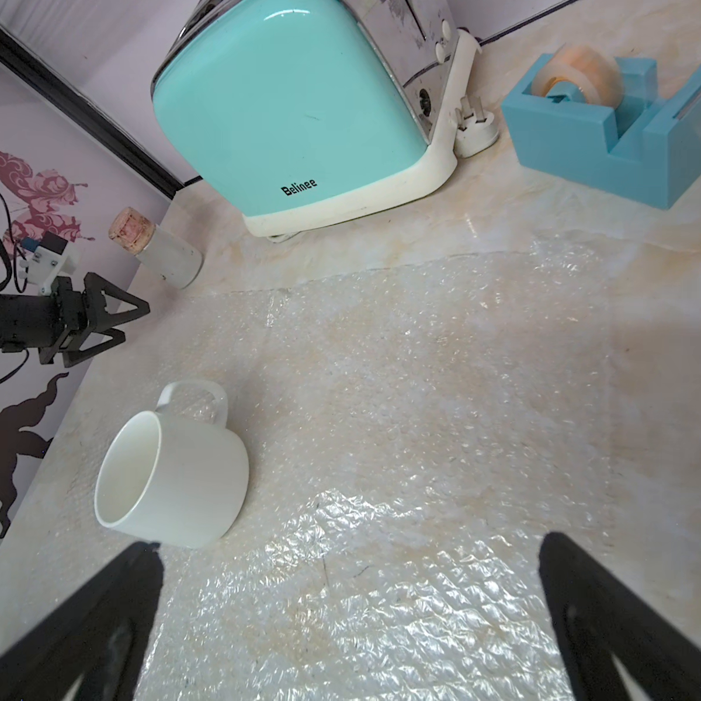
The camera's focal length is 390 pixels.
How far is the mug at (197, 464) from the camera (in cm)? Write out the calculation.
Actual size ≈ 11.3 cm
Edges: (110, 446), (248, 475)
Size in pixels = √((248 - 110)² + (475 - 446)²) = 141 px
Depth = focal length × actual size / size in pixels = 390 × 11.3 / 141 = 31.3 cm
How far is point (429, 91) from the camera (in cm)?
32.1
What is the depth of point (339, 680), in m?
0.234
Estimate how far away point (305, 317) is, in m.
0.404
